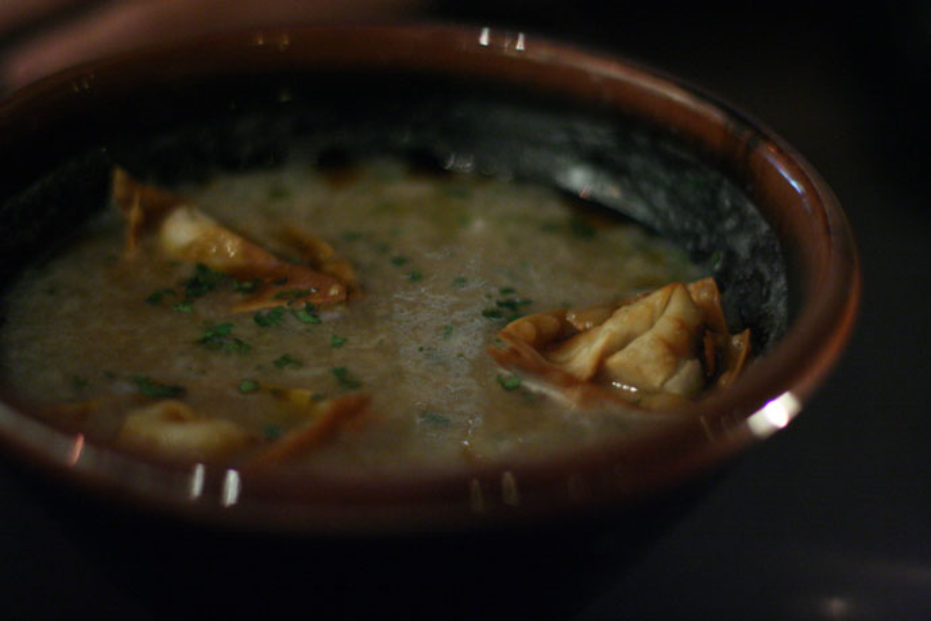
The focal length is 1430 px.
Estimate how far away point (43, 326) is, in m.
0.285
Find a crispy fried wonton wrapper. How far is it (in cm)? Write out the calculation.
Position in the image: (630, 348)
Endpoints: (493, 357), (749, 340)
Size in the image = √((749 - 493)² + (357 - 340)²) = 257 px
Actual size ≈ 5.0 cm
Distance from the camera = focal length · actual size / size in the image = 1430 · 5.0 / 257 = 27.8 cm
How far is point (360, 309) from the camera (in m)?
0.297
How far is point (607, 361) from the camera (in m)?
0.276
